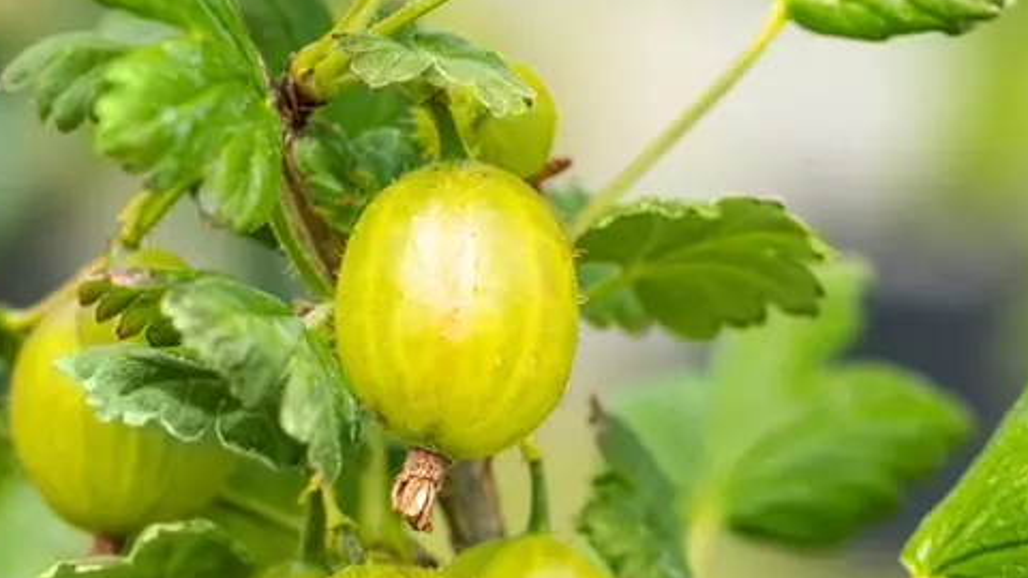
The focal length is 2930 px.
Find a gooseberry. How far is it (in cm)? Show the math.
Position in the image: (457, 317)
Edge pixels: (422, 519), (470, 163)
Apparent span = √((470 - 422)² + (519 - 163)²) = 359 px
Real span ≈ 2.5 cm
Distance from the camera = focal length × real span / apparent span = 2930 × 2.5 / 359 = 20.4 cm
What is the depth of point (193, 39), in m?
0.20
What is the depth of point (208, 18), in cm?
19.9
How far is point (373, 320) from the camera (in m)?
0.20
